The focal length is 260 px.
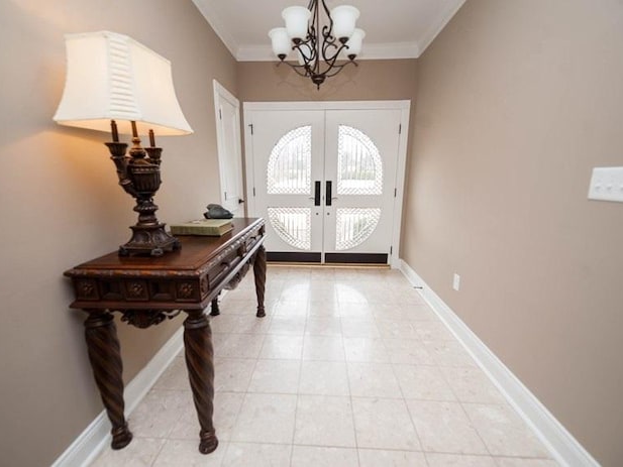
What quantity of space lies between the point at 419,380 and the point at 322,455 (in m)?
0.74

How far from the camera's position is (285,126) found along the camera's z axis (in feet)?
10.4

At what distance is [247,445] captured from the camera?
1.18 m

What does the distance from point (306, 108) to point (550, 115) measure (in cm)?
241

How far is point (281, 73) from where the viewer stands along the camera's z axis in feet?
9.96

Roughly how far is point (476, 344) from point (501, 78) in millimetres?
1705

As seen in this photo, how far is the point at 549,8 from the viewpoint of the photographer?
1224mm

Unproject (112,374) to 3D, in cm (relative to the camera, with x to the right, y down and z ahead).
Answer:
(-82, 58, 107)

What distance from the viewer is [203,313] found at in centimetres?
103

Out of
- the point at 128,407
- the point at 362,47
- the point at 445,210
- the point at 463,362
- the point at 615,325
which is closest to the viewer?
the point at 615,325

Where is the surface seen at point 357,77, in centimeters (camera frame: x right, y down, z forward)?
(54, -182, 300)

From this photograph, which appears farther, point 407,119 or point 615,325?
point 407,119

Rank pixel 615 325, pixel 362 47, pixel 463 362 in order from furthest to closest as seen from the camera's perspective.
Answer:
pixel 362 47 → pixel 463 362 → pixel 615 325

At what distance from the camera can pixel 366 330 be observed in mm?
2068

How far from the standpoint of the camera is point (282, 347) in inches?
73.2

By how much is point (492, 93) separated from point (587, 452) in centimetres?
187

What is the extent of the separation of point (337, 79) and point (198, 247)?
270 cm

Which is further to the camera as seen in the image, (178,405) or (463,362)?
(463,362)

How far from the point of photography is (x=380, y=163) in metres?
3.21

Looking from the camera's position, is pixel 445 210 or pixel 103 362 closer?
pixel 103 362

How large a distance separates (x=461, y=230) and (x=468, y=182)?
37cm

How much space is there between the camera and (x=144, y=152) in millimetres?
1066

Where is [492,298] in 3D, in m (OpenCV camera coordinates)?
(1.14, 0.41, 1.63)
